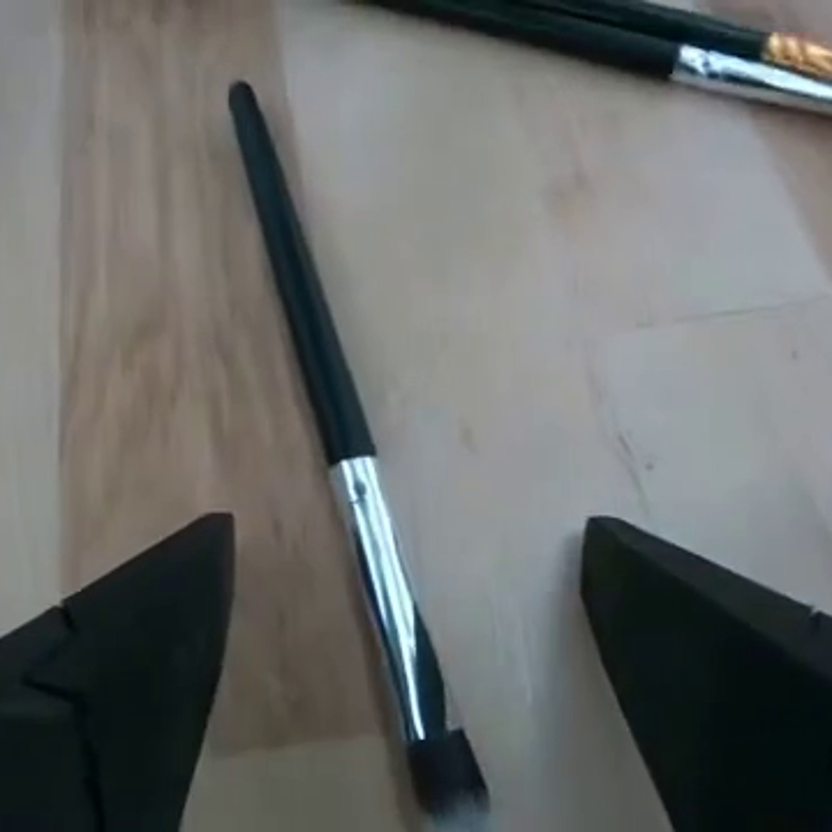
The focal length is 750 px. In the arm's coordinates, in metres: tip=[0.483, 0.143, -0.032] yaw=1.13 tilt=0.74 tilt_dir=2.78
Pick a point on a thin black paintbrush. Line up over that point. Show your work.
Thin black paintbrush: at (449, 786)
Going straight down, the gripper lands at: (411, 554)
Offset right in the image ≈ 0.004 m
Offset up in the image ≈ -0.031 m
Image right, in the arm's axes = (cos(yaw), sin(yaw)) = (cos(1.13), sin(1.13)) = (0.427, 0.904)
Image up, in the arm's axes = (-sin(yaw), cos(yaw)) = (-0.904, 0.427)
Move = offset right × image right + offset up × image up = 0.004 × (0.427, 0.904) + (-0.031) × (-0.904, 0.427) = (0.030, -0.010) m
New position = tip + move = (0.483, 0.143) + (0.030, -0.010) = (0.513, 0.133) m
Length of the move = √(0.030² + (-0.010)²) = 0.032 m
Lined up already (within 0.02 m)? 0.032 ≥ 0.02, so no
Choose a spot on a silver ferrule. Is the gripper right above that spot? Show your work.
Silver ferrule: at (712, 70)
Going straight down, the gripper lands at: (411, 554)
Offset right in the image ≈ 0.064 m
Offset up in the image ≈ 0.099 m
Image right, in the arm's axes = (cos(yaw), sin(yaw)) = (cos(1.13), sin(1.13)) = (0.427, 0.904)
Image up, in the arm's axes = (-sin(yaw), cos(yaw)) = (-0.904, 0.427)
Move = offset right × image right + offset up × image up = 0.064 × (0.427, 0.904) + 0.099 × (-0.904, 0.427) = (-0.062, 0.100) m
New position = tip + move = (0.483, 0.143) + (-0.062, 0.100) = (0.421, 0.243) m
Length of the move = √((-0.062)² + 0.100²) = 0.118 m
Lined up (within 0.02 m)? 0.118 ≥ 0.02, so no
